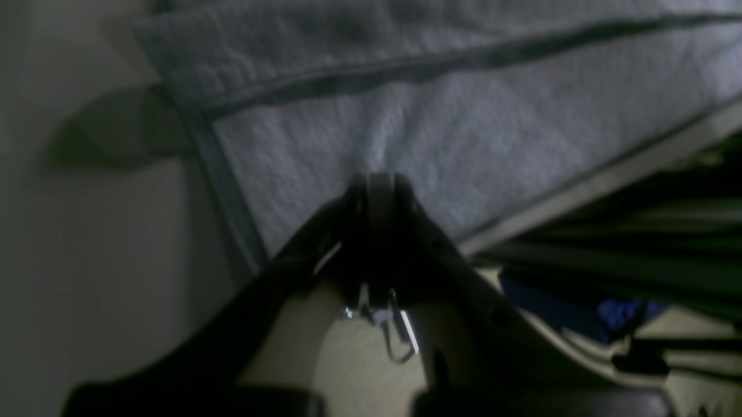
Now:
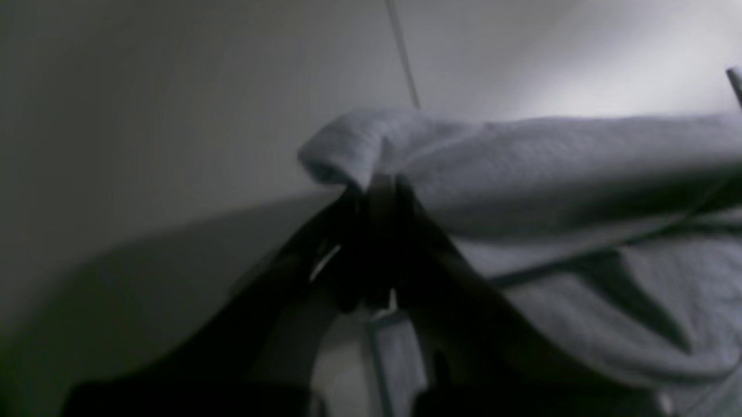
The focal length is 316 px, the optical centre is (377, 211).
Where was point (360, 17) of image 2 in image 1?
out of view
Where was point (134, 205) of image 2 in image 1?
out of view
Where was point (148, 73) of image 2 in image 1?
out of view
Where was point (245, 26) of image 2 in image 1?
out of view
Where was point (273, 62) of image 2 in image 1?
out of view
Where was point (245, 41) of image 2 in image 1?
out of view
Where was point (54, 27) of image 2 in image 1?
out of view
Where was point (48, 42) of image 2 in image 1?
out of view
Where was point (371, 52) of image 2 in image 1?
out of view
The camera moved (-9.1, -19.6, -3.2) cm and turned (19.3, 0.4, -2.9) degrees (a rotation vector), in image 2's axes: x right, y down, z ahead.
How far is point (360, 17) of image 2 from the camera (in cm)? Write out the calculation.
Match in image 1: out of view, so can't triangulate
Estimated depth ≈ 19.7 cm
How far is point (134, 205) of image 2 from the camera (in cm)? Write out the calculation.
Match in image 1: out of view, so can't triangulate
Estimated depth ≈ 13.7 cm
